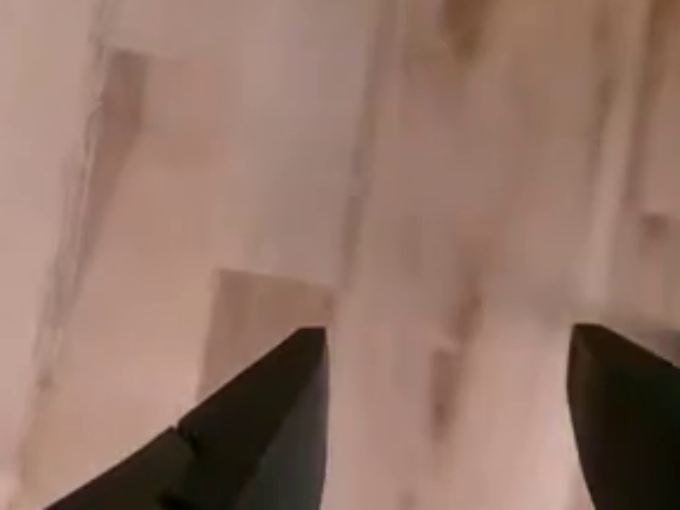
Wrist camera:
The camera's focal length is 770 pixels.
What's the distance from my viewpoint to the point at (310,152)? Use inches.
9.9 in.
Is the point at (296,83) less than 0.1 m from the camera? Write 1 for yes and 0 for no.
0
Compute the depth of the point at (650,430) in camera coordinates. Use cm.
7.8 cm.
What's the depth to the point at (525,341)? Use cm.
26.2 cm.
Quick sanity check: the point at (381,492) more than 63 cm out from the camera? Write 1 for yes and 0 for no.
0
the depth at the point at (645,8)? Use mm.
263 mm.
